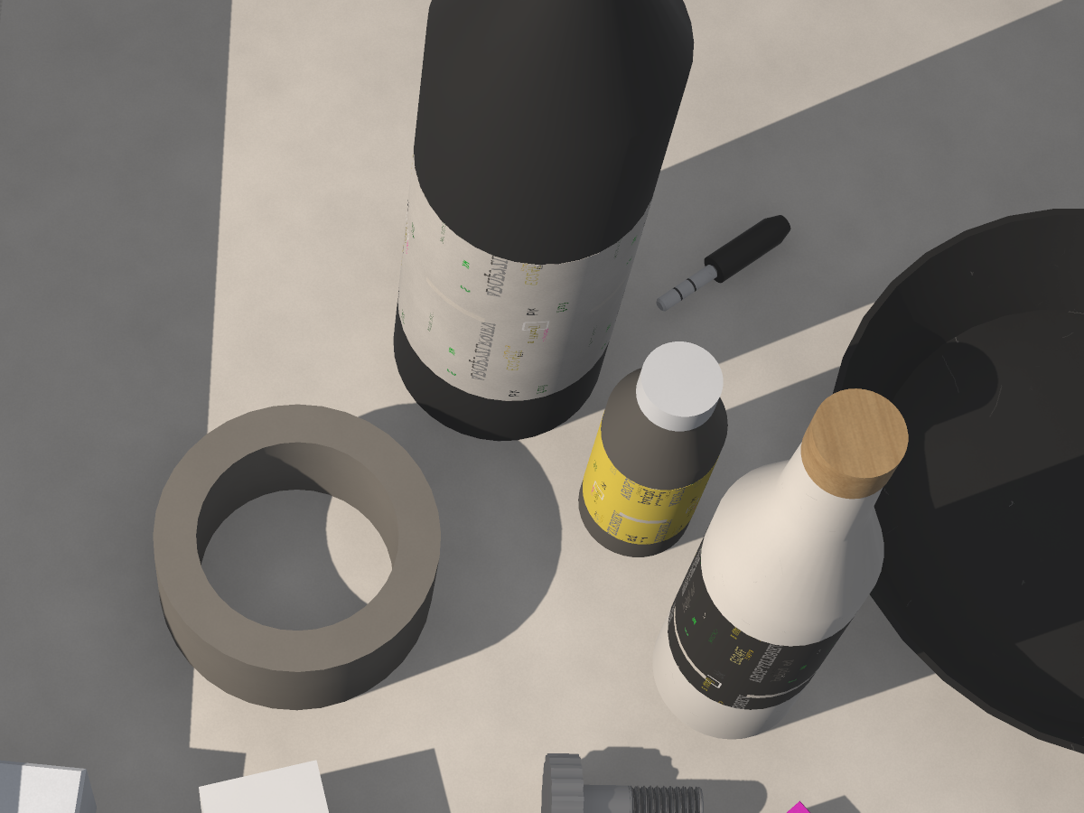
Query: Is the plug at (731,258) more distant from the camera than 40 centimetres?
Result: yes
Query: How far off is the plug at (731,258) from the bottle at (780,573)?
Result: Just about 24.5 centimetres.
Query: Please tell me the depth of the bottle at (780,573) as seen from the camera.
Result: It's about 76.9 centimetres away.
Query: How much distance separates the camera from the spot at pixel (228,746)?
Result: Roughly 88.7 centimetres.
